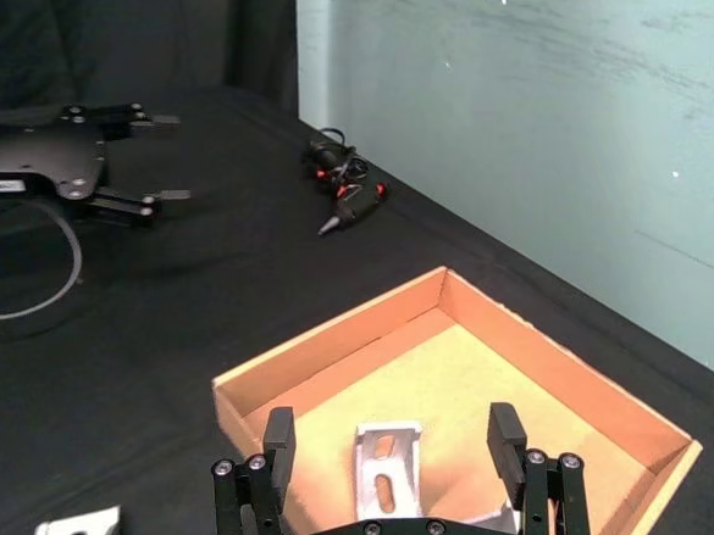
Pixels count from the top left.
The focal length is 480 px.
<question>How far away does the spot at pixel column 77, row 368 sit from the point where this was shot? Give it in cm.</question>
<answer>about 31.7 cm</answer>
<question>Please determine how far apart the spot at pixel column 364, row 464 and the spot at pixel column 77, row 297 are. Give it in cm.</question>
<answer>about 25.6 cm</answer>
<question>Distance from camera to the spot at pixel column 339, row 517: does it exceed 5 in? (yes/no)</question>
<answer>yes</answer>
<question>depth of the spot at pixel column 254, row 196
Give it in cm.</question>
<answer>about 51.9 cm</answer>
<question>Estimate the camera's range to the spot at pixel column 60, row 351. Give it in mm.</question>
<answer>about 327 mm</answer>
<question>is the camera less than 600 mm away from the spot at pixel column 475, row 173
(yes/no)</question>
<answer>no</answer>
